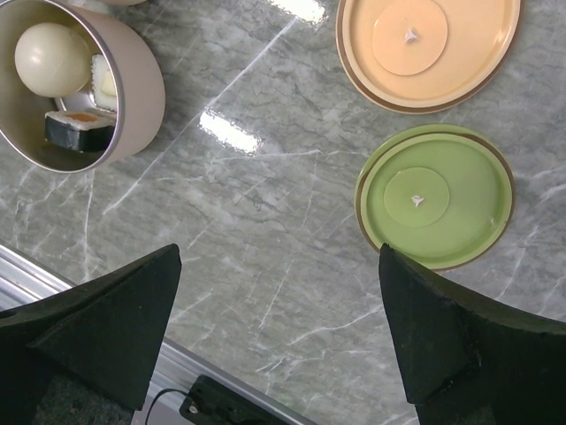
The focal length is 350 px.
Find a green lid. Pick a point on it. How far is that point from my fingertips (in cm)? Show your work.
Where the fingertips would meet: at (276, 254), depth: about 14.9 cm
Green lid: at (435, 192), depth: about 25.5 cm
Ahead = object depth - fingertip depth = 25.5 - 14.9 = 10.6 cm
Right of the fingertips: about 11.3 cm
Down from the fingertips: about -3.2 cm
Distance = sqrt(ahead^2 + right^2 + down^2) = sqrt(10.6^2 + 11.3^2 + (-3.2)^2) = 15.8 cm
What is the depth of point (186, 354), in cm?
38.6
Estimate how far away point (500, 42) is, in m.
0.217
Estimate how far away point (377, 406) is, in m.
0.353
